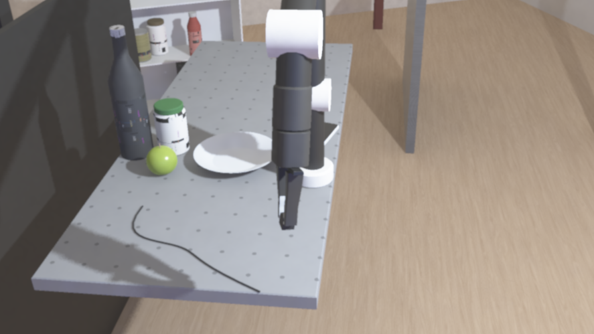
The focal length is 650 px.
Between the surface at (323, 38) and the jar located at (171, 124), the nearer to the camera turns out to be the surface at (323, 38).
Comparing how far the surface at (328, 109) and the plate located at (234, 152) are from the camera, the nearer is the surface at (328, 109).
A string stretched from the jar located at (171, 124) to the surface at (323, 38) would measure 0.4 metres.
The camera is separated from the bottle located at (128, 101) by 1.4 metres.
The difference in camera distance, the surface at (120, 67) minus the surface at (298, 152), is 0.5 metres.
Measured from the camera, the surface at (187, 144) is 1.5 metres away.
